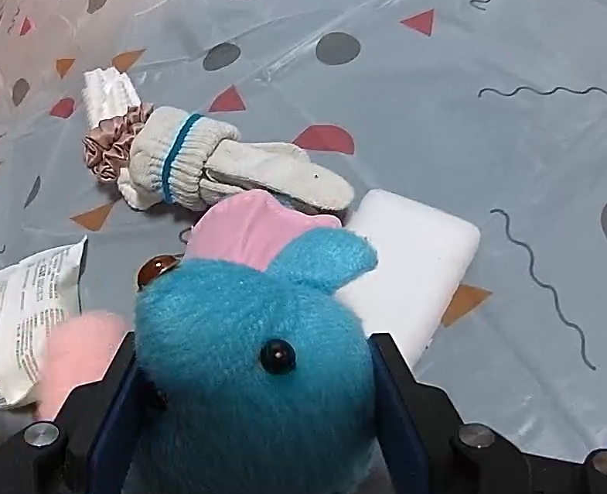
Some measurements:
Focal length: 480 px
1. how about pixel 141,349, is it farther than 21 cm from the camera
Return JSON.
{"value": false}
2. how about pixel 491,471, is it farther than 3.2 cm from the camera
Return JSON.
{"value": true}
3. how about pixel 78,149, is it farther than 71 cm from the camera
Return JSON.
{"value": false}
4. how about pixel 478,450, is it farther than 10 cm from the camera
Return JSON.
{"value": false}
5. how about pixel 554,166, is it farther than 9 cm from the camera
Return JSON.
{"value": true}
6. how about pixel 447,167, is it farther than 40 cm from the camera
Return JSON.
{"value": false}
